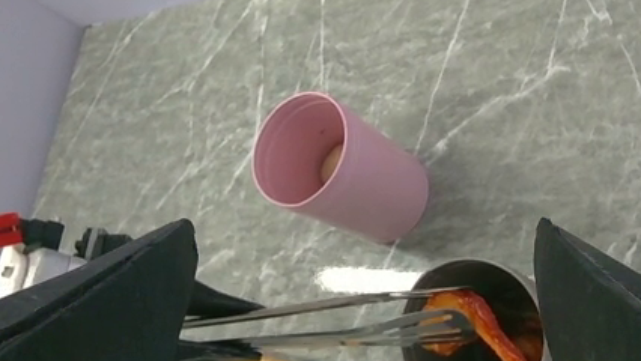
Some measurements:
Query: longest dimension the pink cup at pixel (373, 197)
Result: 18.2 centimeters
